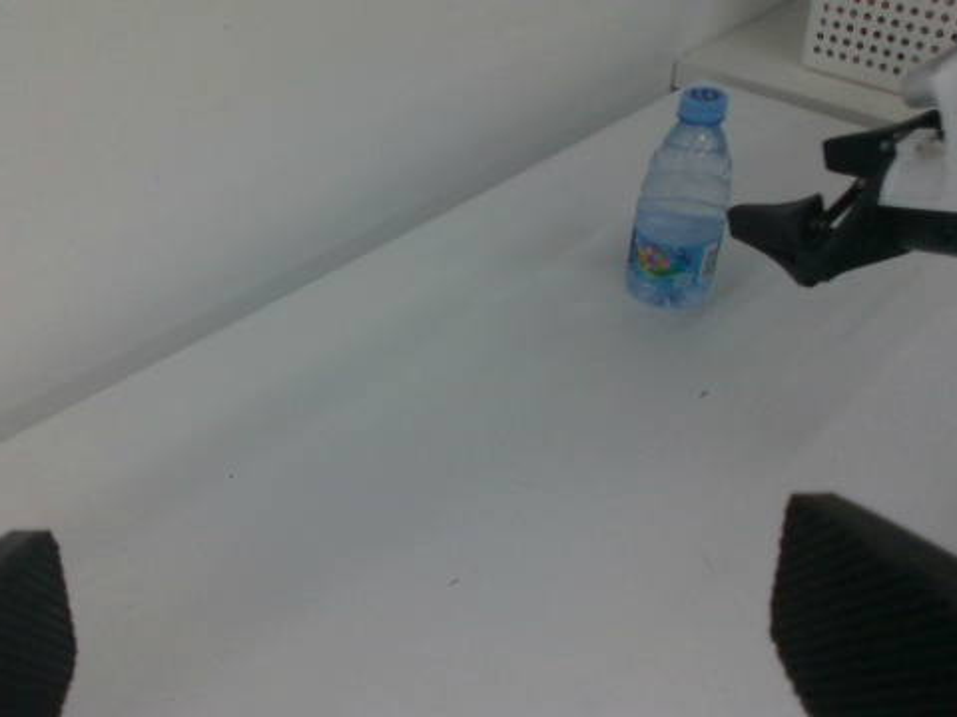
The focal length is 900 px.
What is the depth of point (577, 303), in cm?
68.0
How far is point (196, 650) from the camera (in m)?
0.491
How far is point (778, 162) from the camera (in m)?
0.830
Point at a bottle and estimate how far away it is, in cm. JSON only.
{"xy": [682, 206], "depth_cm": 65.3}
